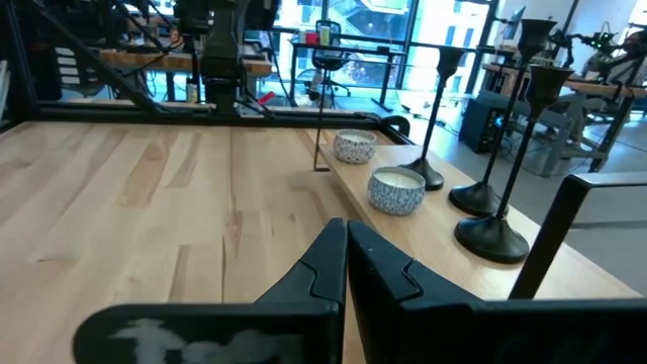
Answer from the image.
i wonder if the blue-patterned round candle cup at <396, 185> is wider than 100 mm
=> no
Measure how far the blue-patterned round candle cup at <396, 185> and the small round patterned bowl at <356, 142> are from each other.
=> about 117 mm
Depth-wise, which is further back, the blue-patterned round candle cup at <396, 185> or the small round patterned bowl at <356, 142>?
=> the small round patterned bowl
